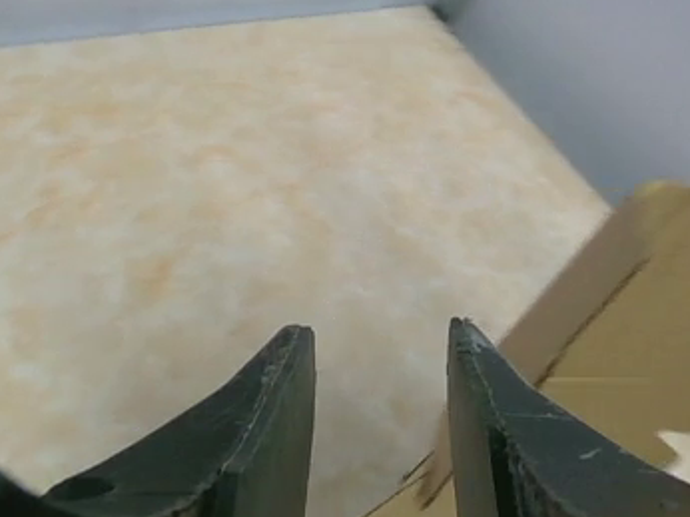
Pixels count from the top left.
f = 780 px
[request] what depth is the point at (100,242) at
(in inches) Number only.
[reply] 22.6
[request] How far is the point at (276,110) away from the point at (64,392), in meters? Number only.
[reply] 0.354
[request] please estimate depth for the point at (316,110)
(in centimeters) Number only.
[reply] 77.1
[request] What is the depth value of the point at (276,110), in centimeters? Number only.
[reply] 74.6
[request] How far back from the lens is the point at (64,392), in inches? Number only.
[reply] 19.5
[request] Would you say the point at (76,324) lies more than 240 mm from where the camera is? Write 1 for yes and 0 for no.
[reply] 1
